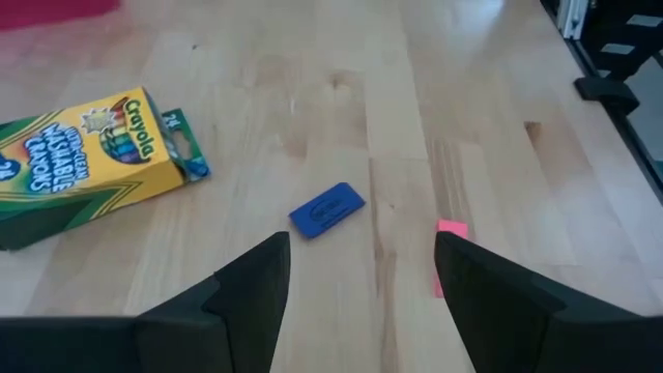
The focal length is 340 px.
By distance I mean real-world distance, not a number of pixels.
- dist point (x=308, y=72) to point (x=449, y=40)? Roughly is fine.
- About 0.16 m.
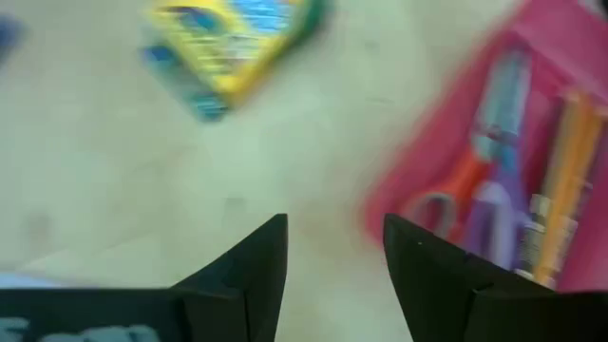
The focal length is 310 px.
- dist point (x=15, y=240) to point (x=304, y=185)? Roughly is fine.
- About 0.20 m.
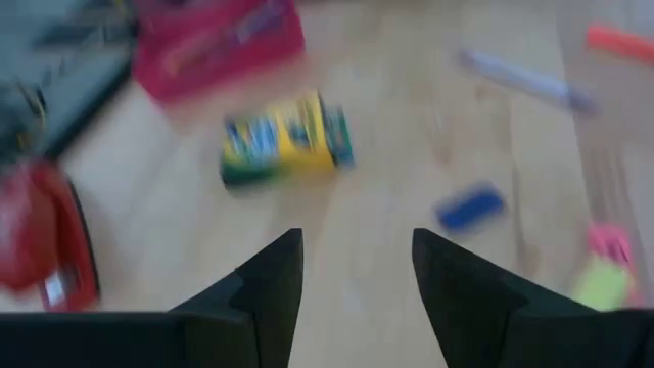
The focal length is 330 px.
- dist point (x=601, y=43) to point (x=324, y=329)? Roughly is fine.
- About 0.35 m.
